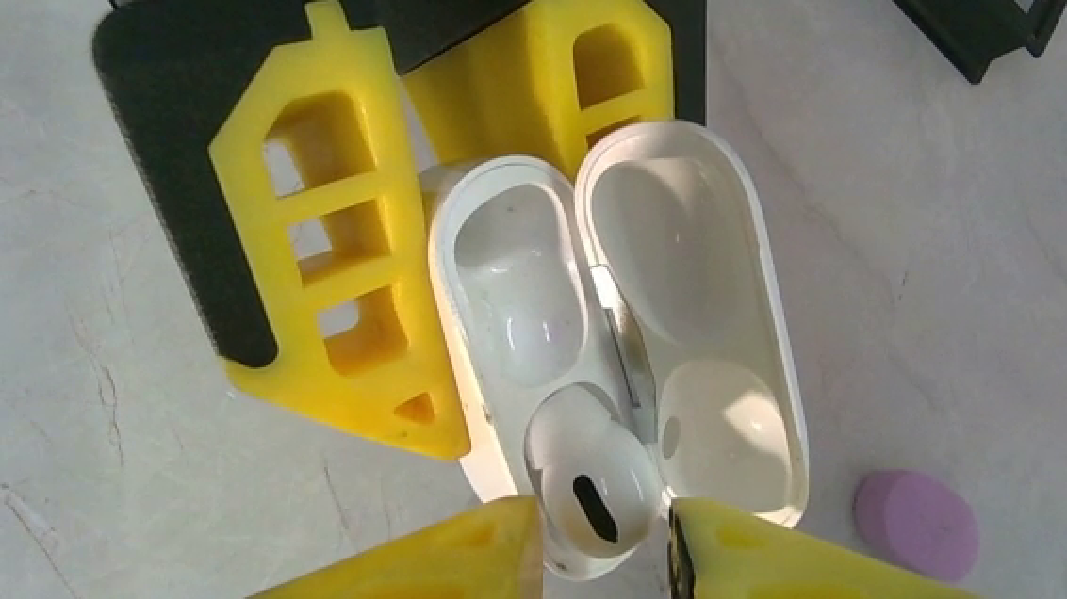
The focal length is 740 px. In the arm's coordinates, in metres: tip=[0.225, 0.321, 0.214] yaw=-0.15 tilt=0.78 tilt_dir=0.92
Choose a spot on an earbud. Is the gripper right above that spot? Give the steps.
Earbud: at (589, 483)
Going straight down, the gripper lands at: (604, 537)
Offset right in the image ≈ -0.001 m
Offset up in the image ≈ 0.007 m
Image right, in the arm's axes = (cos(yaw), sin(yaw)) = (cos(-0.15), sin(-0.15)) = (0.989, -0.149)
Image up, in the arm's axes = (-sin(yaw), cos(yaw)) = (0.149, 0.989)
Move = offset right × image right + offset up × image up = -0.001 × (0.989, -0.149) + 0.007 × (0.149, 0.989) = (0.000, 0.007) m
Target = tip + move = (0.225, 0.321) + (0.000, 0.007) = (0.225, 0.328) m
Length of the move = √(0.000² + 0.007²) = 0.007 m
Lined up (within 0.02 m)? 0.007 < 0.02, so yes
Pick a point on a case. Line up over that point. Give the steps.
Case: at (519, 275)
Going straight down, the gripper lands at: (604, 537)
Offset right in the image ≈ -0.011 m
Offset up in the image ≈ 0.033 m
Image right, in the arm's axes = (cos(yaw), sin(yaw)) = (cos(-0.15), sin(-0.15)) = (0.989, -0.149)
Image up, in the arm's axes = (-sin(yaw), cos(yaw)) = (0.149, 0.989)
Move = offset right × image right + offset up × image up = -0.011 × (0.989, -0.149) + 0.033 × (0.149, 0.989) = (-0.006, 0.034) m
Target = tip + move = (0.225, 0.321) + (-0.006, 0.034) = (0.219, 0.355) m
Length of the move = √((-0.006)² + 0.034²) = 0.035 m
Lined up to begin with (within 0.02 m)? 0.035 ≥ 0.02, so no
